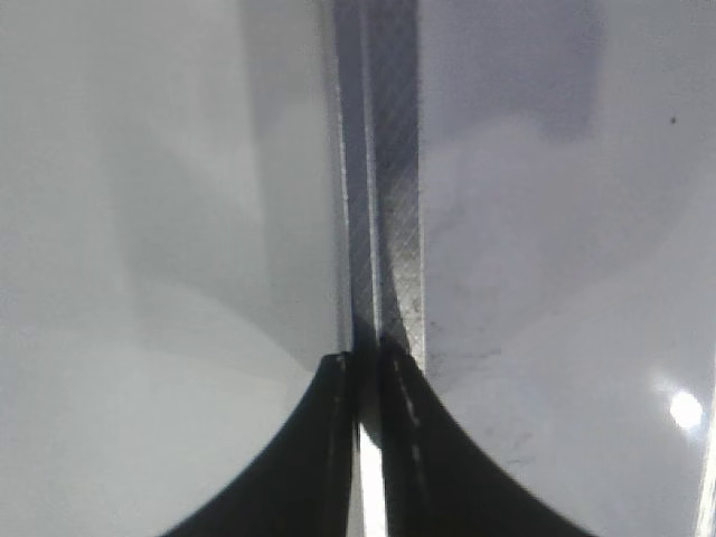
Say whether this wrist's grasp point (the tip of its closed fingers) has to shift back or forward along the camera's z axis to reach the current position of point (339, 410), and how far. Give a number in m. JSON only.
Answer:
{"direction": "back", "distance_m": 0.028}

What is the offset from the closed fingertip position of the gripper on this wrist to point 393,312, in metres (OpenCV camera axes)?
(0.005, -0.022, -0.002)

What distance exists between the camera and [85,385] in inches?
4.93

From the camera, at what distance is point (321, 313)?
12.7 centimetres

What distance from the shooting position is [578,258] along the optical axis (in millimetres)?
122

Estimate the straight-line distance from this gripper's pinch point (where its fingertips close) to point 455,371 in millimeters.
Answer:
22

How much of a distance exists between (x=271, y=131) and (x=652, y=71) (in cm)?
7.8

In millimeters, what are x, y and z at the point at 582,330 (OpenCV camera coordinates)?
(52, 19, 128)

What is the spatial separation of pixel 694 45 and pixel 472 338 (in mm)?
75

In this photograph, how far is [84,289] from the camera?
119 mm

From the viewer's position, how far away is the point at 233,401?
0.131 meters

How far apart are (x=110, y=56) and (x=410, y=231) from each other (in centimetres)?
6.8

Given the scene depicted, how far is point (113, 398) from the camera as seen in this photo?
12.7cm

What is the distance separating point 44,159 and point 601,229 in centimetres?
11.6

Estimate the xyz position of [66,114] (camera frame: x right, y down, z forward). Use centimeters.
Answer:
(-5.7, -2.6, 10.9)

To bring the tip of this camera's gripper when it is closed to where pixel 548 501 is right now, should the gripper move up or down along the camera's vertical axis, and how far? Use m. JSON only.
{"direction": "down", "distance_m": 0.030}

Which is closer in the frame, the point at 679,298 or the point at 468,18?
the point at 468,18

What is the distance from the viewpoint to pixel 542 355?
128 mm

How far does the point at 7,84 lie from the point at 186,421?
0.081m

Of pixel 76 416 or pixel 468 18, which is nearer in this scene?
pixel 468 18

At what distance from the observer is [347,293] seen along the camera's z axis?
0.122 metres

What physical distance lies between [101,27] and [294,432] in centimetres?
8.3

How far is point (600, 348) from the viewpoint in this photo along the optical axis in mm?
130

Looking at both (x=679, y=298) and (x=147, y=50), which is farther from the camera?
(x=679, y=298)

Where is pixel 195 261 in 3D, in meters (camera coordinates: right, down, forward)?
(-0.036, 0.002, 0.120)
